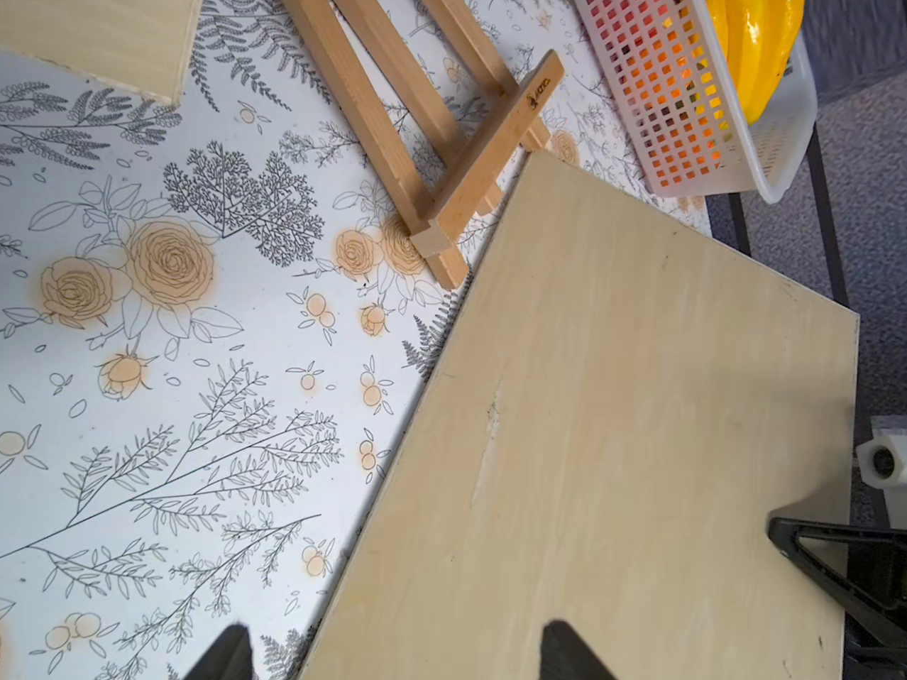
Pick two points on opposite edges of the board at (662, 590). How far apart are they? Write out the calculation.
Actual size ≈ 31.7 cm
Opposite edges: (388, 470), (839, 667)
Size in the image = √((839 - 388)² + (667 - 470)²) = 492 px
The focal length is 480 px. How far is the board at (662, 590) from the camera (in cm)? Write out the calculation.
Depth = focal length · actual size / size in the image = 480 · 31.7 / 492 = 30.9 cm
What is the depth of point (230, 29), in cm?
26.2
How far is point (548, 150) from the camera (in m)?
0.40
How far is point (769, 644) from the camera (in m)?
0.30
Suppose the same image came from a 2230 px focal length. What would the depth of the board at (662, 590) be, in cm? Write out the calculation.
Depth = focal length · actual size / size in the image = 2230 · 31.7 / 492 = 143.7 cm
